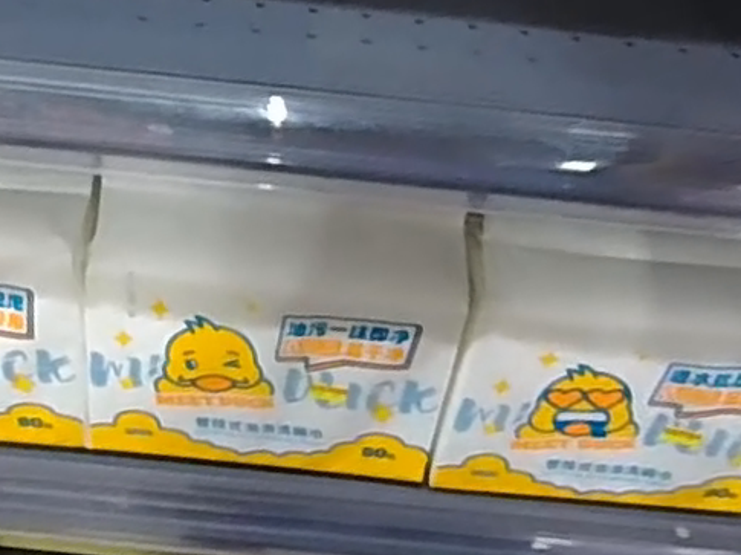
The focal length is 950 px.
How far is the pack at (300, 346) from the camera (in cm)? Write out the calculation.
Opposite edges: (84, 322), (467, 322)
Physical span ≈ 22.4 cm
Span in the image = 467 − 84 = 383 px
Depth = focal length × physical span ÷ span in the image = 950 × 22.4 ÷ 383 = 55.6 cm
